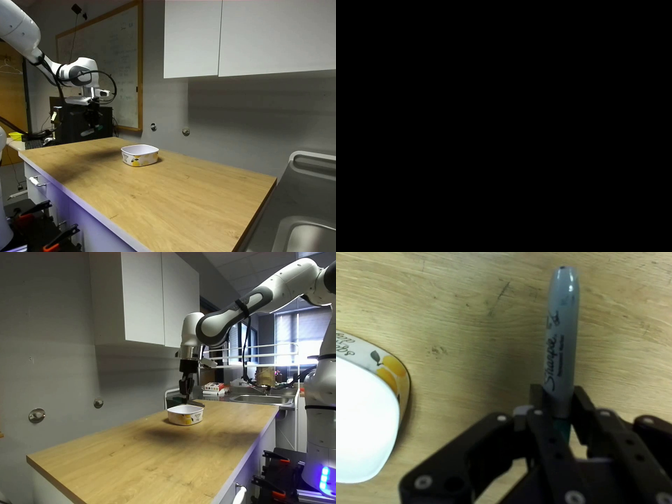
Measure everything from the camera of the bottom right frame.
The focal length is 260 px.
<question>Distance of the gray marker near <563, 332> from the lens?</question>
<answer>14.2 cm</answer>
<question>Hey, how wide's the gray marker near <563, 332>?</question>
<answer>1.6 cm</answer>
